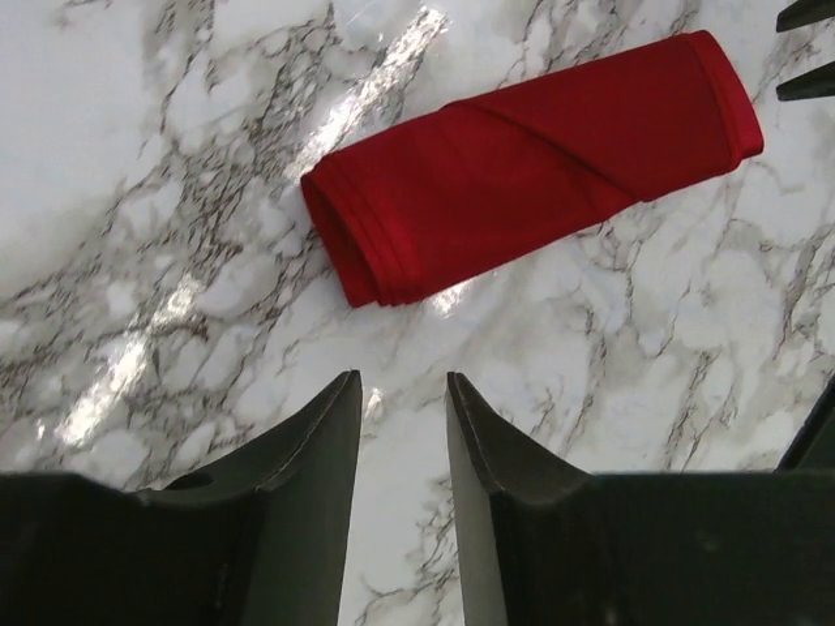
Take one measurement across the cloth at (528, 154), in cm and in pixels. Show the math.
Real size ≈ 7.8 cm
Edges: (501, 89), (562, 236)
Size in the image = √((562 − 501)² + (236 − 89)²) = 159 px
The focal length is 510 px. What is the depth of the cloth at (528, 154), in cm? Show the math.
Depth = focal length × real size / size in the image = 510 × 7.8 / 159 = 25.0 cm
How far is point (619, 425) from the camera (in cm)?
31.5
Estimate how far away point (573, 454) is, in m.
0.305
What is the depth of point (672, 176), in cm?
27.2
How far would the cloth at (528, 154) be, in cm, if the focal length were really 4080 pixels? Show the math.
Depth = focal length × real size / size in the image = 4080 × 7.8 / 159 = 200.2 cm
